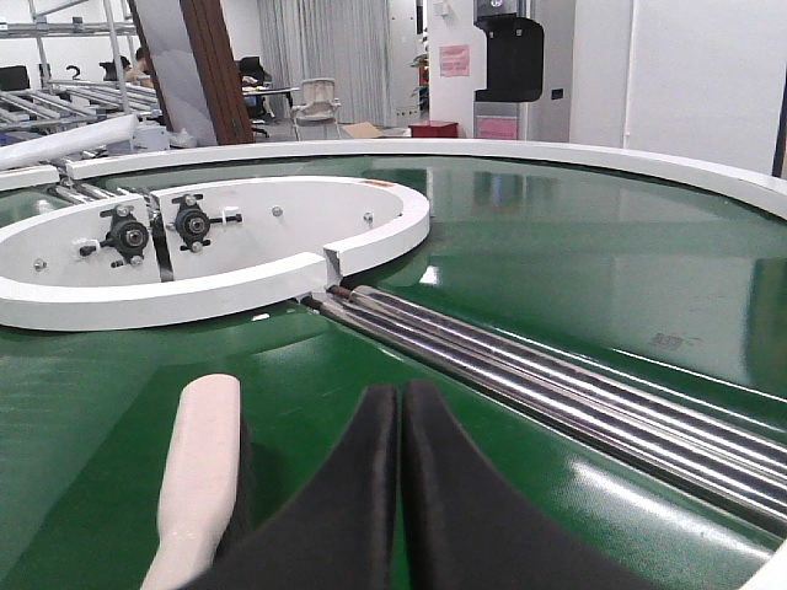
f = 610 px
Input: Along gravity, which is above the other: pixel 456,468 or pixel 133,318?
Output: Pixel 456,468
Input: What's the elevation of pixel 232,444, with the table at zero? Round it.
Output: 2 inches
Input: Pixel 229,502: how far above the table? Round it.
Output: 2 inches
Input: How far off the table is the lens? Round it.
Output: 10 inches
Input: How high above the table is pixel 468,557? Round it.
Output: 8 inches
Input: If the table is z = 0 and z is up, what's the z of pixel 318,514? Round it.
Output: 8 inches
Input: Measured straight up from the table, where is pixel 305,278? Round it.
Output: 1 inch
